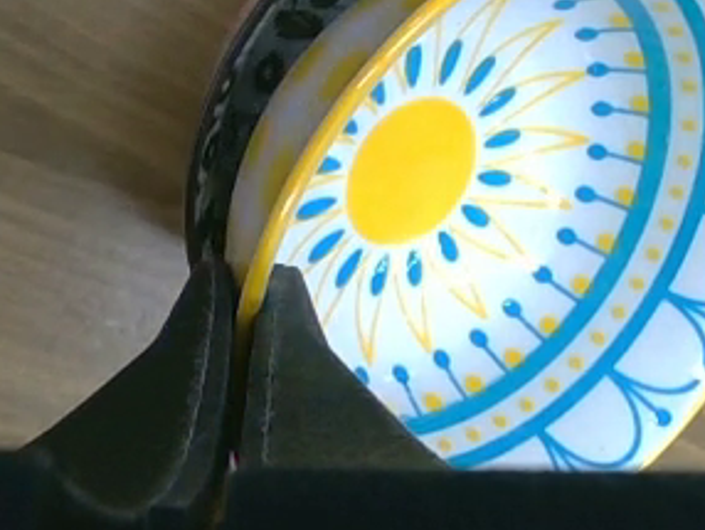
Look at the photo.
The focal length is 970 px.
Compared with point 383,8, is point 13,198 farther from the camera? Yep
Compared with point 528,30, is point 43,289 farther from the camera? Yep
In this picture, how far from the camera is point 580,425 (mm)? 197 mm
How far does point 528,65 lie from the point of view of this shot (mm)? 183 mm
What distance is point 481,321 from the camera at (mm)? 203 mm
